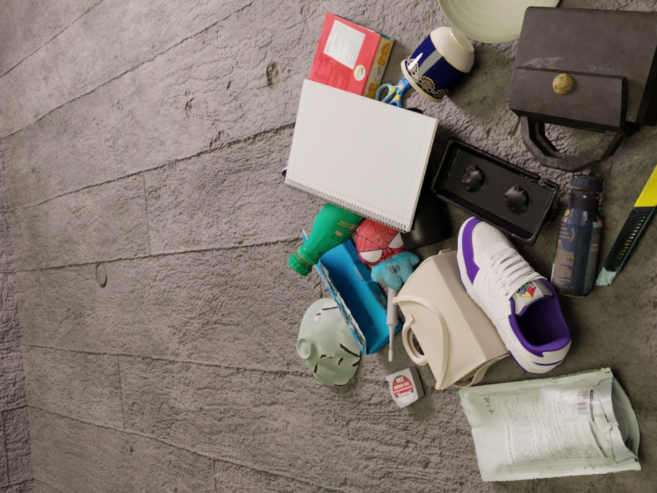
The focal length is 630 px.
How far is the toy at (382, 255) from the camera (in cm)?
103.8
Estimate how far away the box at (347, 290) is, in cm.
112.1
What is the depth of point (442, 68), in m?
0.91
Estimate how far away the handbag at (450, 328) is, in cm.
98.5
